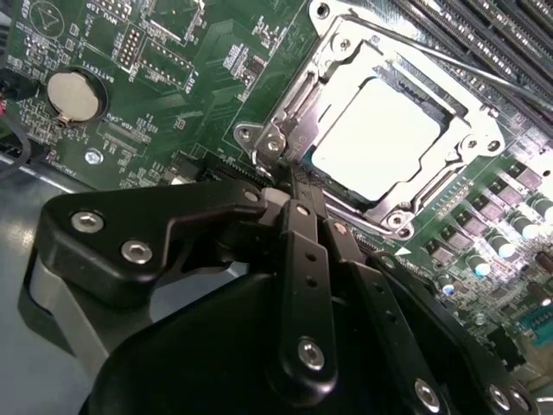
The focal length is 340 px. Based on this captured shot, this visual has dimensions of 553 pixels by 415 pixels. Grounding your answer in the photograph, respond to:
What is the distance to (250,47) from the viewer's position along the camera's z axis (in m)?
0.131

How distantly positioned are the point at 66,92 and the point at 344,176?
11.8 cm

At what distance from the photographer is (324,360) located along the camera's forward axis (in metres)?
0.063

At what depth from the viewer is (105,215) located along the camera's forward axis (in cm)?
7.5

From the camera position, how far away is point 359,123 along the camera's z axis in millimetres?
137

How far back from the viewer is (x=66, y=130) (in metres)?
0.149

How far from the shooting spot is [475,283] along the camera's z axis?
0.190 metres

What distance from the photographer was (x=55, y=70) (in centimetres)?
13.4

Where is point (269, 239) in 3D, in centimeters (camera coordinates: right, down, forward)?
(-0.2, 1.1, 11.2)

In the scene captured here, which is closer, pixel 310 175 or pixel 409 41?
pixel 409 41

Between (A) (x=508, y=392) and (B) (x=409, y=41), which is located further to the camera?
(B) (x=409, y=41)

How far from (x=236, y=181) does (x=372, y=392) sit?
0.236ft

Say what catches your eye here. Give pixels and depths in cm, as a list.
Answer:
- thin metal lever rod (467, 67): 13.2 cm
- silver cpu cover (473, 116): 14.0 cm
- coin battery (73, 93): 13.5 cm
- hinge (272, 144): 14.5 cm

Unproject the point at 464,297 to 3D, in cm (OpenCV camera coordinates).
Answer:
(10.9, 5.3, 19.6)

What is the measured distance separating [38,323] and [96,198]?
3.2cm

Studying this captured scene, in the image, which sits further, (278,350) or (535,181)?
(535,181)

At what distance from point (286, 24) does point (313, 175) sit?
0.062 m

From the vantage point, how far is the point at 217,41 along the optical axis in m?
0.130
